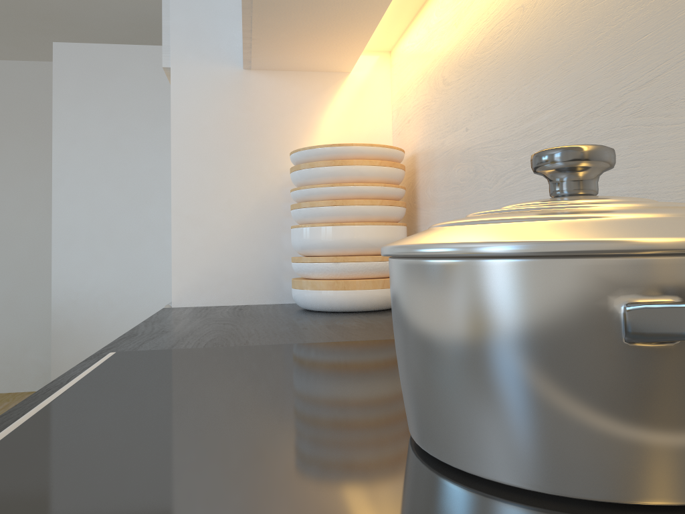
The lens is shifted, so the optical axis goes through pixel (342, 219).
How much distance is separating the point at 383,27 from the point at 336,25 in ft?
0.70

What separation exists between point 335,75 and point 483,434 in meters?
1.34

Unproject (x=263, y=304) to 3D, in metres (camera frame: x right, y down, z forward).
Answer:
(-0.20, 0.21, 1.48)

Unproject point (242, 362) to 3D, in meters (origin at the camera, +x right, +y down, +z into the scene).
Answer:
(-0.12, 0.17, 0.69)

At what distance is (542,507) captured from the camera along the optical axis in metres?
0.29

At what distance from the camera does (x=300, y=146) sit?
1.53m

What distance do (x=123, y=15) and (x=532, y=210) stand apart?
4221 millimetres

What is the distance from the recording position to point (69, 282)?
3.59 m

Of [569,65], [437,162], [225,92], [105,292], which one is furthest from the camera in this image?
[105,292]

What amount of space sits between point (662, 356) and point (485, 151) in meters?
0.72

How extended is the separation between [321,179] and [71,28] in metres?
3.73

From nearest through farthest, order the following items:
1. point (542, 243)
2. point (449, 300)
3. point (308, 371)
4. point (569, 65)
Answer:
point (542, 243) < point (449, 300) < point (308, 371) < point (569, 65)

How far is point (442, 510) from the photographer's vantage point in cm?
29

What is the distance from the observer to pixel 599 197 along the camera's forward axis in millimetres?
358

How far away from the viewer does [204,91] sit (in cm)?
150

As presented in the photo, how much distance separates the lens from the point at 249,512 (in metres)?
0.29

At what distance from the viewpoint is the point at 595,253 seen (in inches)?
10.8

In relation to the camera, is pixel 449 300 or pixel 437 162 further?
pixel 437 162

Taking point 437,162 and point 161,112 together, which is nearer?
point 437,162

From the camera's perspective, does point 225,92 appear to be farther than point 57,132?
No

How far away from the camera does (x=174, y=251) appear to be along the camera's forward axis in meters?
1.47

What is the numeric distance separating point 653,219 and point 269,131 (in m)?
1.29

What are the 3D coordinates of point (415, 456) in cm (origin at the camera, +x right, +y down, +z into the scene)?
(4, 15, 36)
